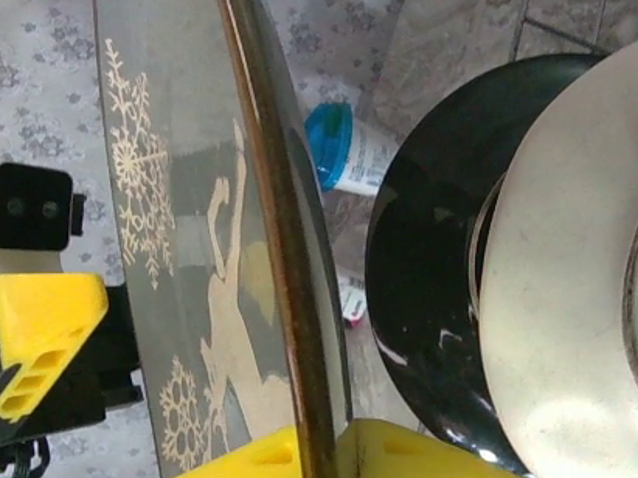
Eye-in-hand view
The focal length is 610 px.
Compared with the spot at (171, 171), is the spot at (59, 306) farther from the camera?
yes
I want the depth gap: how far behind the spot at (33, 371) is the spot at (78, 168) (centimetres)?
48.4
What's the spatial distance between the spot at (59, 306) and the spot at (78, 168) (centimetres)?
53.4
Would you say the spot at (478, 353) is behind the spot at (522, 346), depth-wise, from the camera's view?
yes
